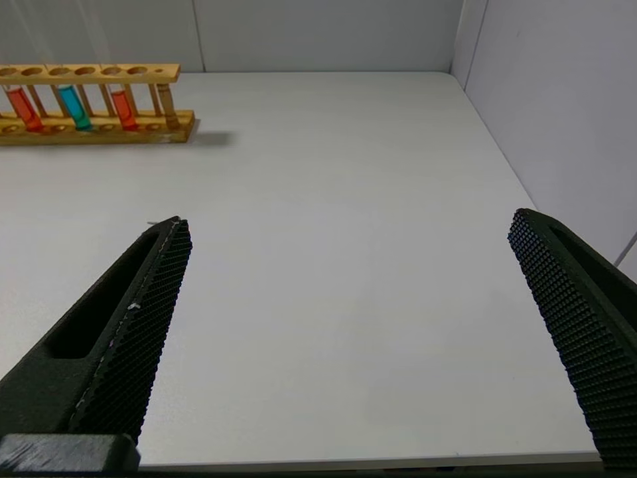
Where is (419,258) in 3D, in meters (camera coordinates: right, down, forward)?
(0.098, 0.019, 0.422)

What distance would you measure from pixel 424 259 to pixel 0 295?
0.36 metres

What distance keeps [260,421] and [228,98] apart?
0.56 m

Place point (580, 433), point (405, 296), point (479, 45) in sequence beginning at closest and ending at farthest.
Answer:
point (580, 433) → point (405, 296) → point (479, 45)

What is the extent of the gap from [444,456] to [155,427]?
0.18m

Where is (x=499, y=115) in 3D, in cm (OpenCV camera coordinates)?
(25.3, -17.2, 60.5)

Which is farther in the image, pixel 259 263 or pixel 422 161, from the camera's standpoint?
pixel 422 161

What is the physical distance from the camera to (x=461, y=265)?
1.369 ft

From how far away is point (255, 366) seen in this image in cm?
30.0

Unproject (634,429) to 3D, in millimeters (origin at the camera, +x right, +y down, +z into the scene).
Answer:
(56, 34, 75)

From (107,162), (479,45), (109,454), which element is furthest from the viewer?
(479,45)

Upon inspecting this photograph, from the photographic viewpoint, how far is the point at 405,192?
0.51 metres

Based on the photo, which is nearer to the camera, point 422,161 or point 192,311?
point 192,311

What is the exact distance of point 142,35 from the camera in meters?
0.71

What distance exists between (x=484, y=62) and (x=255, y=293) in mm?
522

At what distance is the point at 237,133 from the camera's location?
60.5 cm

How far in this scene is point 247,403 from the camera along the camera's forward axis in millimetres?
275

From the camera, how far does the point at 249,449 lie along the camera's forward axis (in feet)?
0.84

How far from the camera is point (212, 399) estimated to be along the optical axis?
0.897 feet

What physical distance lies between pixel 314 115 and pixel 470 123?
237 millimetres

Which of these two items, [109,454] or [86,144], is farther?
[86,144]

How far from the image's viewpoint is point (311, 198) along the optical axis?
19.31 inches

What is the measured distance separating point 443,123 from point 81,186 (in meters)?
0.50
